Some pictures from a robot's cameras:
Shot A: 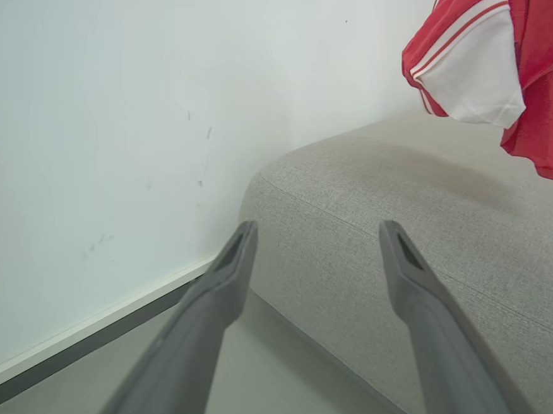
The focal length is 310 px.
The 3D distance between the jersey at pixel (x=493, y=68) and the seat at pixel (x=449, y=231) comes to 18.4 cm.
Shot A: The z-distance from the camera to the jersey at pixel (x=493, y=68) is 28.5 cm.
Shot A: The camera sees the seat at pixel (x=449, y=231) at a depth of 34.9 cm.
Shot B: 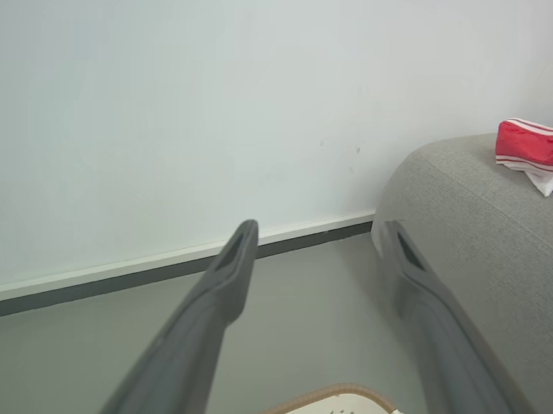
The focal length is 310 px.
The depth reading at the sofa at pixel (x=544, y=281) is 32.1 cm.
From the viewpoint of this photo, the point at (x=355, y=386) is 35.9 cm away.
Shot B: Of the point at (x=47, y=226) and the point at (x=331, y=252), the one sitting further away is the point at (x=331, y=252).
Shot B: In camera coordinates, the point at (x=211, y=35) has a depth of 45.1 cm.
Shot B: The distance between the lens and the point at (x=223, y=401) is 47.2 cm.
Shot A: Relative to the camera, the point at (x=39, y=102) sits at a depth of 40.9 cm.
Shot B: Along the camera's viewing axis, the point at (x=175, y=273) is 67.0 cm out.
